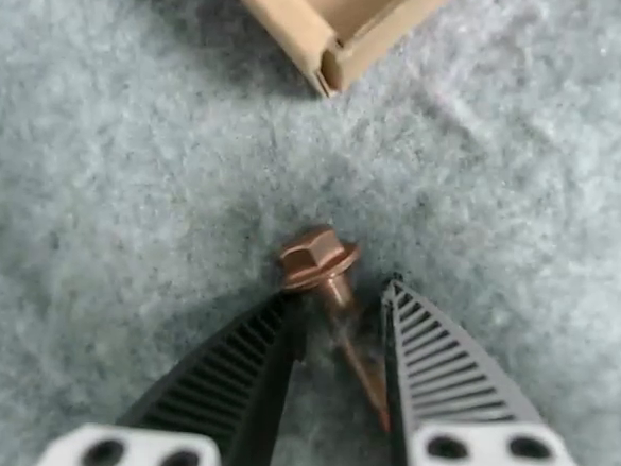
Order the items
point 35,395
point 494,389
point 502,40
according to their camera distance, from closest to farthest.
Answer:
1. point 494,389
2. point 502,40
3. point 35,395

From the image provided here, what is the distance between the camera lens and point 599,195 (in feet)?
0.361

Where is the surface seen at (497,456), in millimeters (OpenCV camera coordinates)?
(27, 32, 69)

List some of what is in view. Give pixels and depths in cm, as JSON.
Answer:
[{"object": "copper-toned metal bolt", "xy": [320, 263], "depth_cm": 11.0}]

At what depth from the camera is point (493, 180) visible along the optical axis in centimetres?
11.2

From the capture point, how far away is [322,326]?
12.0 cm

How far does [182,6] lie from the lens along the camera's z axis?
11.4cm

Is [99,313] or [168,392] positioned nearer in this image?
[168,392]

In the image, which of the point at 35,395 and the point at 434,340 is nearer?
the point at 434,340

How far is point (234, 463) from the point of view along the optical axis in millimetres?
78

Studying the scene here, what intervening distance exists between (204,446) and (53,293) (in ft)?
0.244

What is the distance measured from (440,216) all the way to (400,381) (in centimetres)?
4.3

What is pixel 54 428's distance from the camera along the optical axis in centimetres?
13.2

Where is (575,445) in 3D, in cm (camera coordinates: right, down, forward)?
(6.6, 5.3, 11.8)

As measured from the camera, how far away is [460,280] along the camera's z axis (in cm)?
11.6

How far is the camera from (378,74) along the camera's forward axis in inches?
4.40

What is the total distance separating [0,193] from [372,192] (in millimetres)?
95

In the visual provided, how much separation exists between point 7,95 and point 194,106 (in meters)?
0.048
